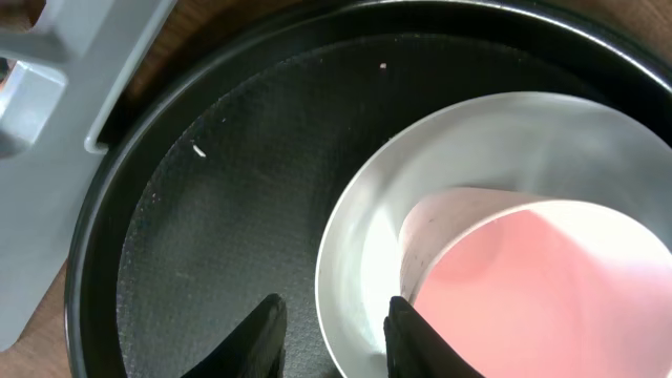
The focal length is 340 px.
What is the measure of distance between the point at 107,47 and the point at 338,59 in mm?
98

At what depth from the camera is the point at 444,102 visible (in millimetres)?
171

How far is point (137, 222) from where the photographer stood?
189 mm

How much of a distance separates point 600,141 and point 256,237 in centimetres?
17.8

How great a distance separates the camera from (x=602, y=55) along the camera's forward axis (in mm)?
149

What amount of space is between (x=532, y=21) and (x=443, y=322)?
15.0 cm

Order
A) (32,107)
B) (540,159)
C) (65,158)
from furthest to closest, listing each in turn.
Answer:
(540,159)
(65,158)
(32,107)

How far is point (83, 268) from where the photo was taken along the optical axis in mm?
180

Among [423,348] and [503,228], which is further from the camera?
[503,228]

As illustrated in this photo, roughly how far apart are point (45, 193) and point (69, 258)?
48mm

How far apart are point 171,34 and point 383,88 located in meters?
0.112

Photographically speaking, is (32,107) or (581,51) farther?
(581,51)

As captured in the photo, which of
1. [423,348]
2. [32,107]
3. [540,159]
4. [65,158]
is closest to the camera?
[423,348]

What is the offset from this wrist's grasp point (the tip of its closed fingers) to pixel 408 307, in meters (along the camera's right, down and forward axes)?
(0.019, -0.006, -0.011)

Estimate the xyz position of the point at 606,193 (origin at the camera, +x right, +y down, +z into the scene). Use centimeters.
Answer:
(13.7, 0.3, 16.9)

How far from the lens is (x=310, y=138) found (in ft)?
0.584

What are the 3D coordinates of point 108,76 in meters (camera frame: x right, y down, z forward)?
(-0.091, -0.046, 0.137)

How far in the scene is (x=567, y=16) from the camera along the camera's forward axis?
0.145m

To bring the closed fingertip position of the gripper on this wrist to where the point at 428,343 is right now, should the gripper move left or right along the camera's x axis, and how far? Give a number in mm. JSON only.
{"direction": "right", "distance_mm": 19}

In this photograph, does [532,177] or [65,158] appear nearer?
[65,158]

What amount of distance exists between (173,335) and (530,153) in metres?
0.222

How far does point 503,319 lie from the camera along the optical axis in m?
0.174

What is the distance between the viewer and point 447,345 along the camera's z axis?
0.065 metres

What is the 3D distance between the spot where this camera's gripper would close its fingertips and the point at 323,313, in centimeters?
8.5

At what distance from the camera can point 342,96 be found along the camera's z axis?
0.174m

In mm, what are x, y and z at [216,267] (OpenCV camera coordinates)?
(-66, 45, 193)

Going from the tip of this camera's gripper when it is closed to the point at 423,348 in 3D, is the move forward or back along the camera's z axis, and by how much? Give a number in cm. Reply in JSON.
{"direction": "back", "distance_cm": 3.0}
